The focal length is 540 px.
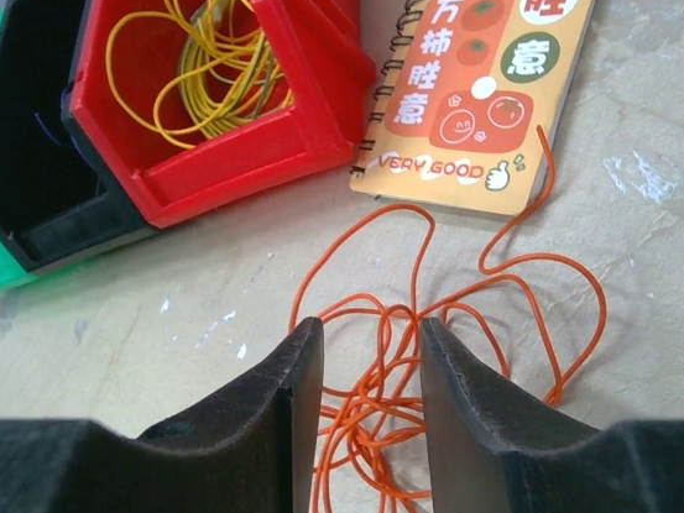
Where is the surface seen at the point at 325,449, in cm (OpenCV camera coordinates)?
(-0.6, 7.4, 20.5)

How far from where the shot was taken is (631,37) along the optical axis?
0.19 m

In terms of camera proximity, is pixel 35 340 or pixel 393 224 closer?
pixel 393 224

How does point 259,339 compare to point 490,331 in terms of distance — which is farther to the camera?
point 259,339

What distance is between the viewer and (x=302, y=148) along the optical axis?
8.67 inches

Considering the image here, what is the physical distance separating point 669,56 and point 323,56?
0.409ft

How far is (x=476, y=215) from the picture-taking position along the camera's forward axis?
202 mm

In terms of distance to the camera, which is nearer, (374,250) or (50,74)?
(374,250)

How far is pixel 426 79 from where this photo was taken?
22.3cm

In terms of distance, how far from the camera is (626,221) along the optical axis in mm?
168

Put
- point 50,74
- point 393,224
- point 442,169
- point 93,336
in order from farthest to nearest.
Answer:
point 50,74, point 93,336, point 393,224, point 442,169

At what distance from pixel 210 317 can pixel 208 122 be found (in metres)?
0.10

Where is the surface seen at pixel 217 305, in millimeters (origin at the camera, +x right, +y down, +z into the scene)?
(-63, 25, 277)

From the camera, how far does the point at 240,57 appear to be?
0.30m

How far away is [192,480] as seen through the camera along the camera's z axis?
1.86 inches

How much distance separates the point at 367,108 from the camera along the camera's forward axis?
0.785 feet

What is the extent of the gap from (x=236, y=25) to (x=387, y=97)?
4.93 inches

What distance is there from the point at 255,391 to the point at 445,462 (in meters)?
0.04

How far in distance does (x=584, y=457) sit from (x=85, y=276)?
1.238 feet

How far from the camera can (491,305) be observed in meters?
0.19

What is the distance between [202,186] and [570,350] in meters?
0.17

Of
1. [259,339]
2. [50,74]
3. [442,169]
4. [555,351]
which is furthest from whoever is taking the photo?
[50,74]

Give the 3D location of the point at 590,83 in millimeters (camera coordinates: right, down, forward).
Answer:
(90, -63, 191)
